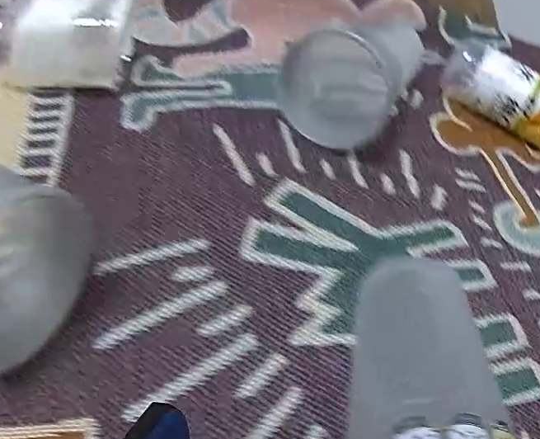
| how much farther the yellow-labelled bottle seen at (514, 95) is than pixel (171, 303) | 14.9 centimeters |
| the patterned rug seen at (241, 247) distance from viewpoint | 28.6 centimeters |
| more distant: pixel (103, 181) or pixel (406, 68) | pixel (406, 68) |
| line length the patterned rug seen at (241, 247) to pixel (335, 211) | 6.9 centimeters |
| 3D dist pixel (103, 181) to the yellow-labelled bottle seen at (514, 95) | 34.2 centimeters |
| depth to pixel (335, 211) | 32.0 centimeters |
